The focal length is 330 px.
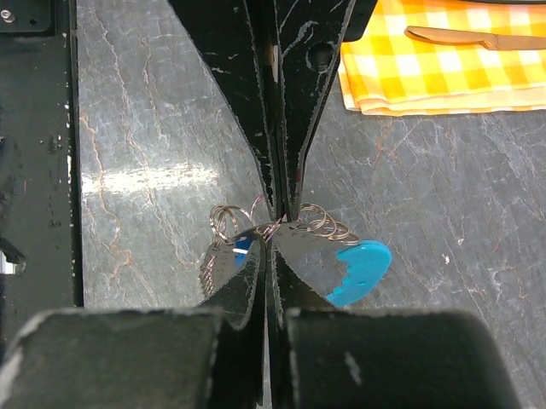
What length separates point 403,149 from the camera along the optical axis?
1.154ft

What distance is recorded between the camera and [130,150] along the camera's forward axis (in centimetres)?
31.5

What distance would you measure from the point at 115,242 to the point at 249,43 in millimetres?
263

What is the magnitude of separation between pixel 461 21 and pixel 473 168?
174 mm

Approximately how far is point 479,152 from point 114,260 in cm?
39.1

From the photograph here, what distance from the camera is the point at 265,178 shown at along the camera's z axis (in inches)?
5.16

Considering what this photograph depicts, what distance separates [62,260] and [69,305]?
0.04 meters

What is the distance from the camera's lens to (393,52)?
0.36m

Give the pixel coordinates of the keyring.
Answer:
(363, 269)

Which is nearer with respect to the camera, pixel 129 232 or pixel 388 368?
pixel 388 368

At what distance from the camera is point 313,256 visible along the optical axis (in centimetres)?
32.1

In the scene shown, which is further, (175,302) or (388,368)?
(175,302)

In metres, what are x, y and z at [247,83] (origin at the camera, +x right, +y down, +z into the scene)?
(-0.007, -0.036, 0.099)

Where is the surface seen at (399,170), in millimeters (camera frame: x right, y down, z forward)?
(134, -36, 347)

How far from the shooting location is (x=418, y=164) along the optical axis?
35.1cm

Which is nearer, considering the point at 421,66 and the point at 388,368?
the point at 388,368

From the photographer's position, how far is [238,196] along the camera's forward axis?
321mm

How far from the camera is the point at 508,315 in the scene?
337 mm
